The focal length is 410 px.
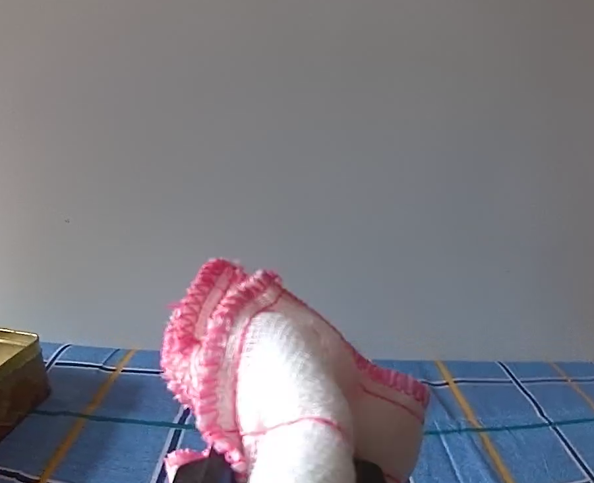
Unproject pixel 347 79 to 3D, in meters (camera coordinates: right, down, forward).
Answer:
(0.046, -0.149, 0.347)

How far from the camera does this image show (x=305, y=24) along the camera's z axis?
1.104 ft

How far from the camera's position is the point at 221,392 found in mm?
100

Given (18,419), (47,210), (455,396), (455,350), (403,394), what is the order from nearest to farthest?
(403,394) < (18,419) < (455,396) < (47,210) < (455,350)

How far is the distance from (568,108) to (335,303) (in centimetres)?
33.8

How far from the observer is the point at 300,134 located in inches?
13.98

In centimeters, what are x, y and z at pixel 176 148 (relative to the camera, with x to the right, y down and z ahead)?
(-10.8, -8.8, 35.4)

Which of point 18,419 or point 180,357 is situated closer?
point 180,357

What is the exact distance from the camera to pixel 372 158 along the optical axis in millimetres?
360

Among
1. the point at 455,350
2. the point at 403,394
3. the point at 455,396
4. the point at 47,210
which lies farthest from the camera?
the point at 455,350

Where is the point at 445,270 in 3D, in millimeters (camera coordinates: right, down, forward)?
(146, 24, 379)

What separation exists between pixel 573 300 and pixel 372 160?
11.28 inches

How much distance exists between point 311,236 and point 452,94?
0.644ft

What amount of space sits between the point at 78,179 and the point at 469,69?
15.41 inches

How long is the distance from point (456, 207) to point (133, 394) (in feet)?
1.112

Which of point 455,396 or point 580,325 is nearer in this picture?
point 455,396

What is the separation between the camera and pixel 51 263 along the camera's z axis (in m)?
0.367

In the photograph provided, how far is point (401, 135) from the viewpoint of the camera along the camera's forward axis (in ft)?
1.170

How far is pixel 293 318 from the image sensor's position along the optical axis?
110mm

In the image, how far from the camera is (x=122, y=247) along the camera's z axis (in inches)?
14.46

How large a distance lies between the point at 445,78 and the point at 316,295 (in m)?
0.247

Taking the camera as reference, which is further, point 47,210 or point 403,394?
point 47,210

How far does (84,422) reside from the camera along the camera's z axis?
25.3 cm
